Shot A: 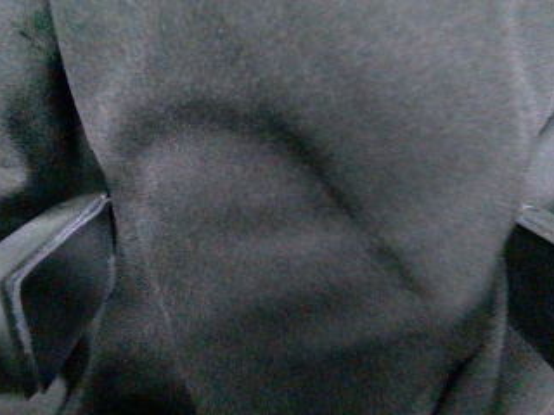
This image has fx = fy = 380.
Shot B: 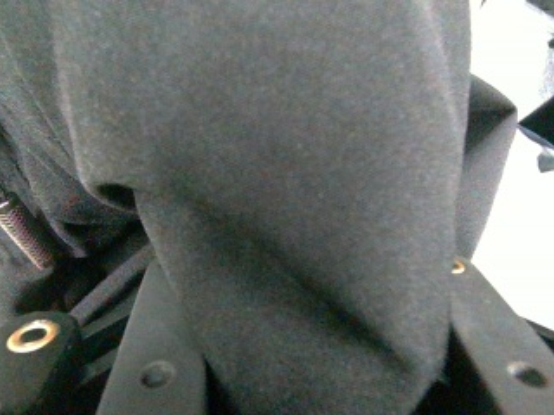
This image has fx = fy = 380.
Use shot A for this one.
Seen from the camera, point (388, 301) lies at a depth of 8.2 centimetres.
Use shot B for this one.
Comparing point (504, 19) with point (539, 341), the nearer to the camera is point (539, 341).
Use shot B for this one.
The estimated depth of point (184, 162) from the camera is 5.8 centimetres.
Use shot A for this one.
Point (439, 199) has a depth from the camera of 7.8 centimetres.
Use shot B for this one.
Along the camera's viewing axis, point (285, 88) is 5.4 centimetres out.
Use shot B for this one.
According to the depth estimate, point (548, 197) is 32.9 centimetres from the camera.
